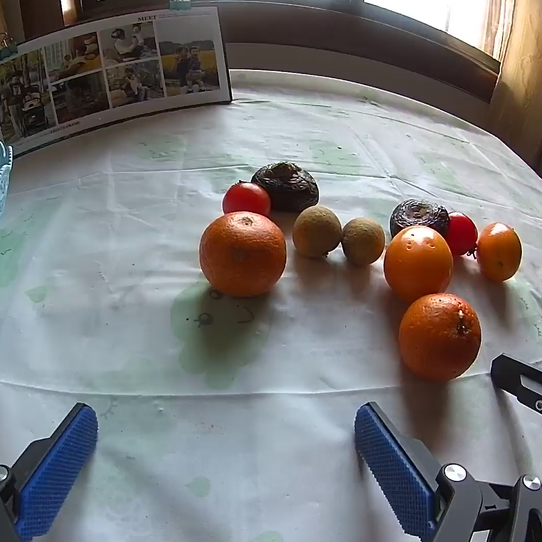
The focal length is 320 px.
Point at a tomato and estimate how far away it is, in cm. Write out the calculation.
Pixel: (245, 196)
Edge pixels: (224, 197), (270, 199)
Apparent span = sqrt((270 - 224)**2 + (199 - 197)**2) = 46 px
True span ~ 2.5 cm
Distance = focal length * true span / apparent span = 320 * 2.5 / 46 = 17.4 cm
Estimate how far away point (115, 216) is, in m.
0.185
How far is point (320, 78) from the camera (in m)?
0.364
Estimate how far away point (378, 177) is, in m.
0.219
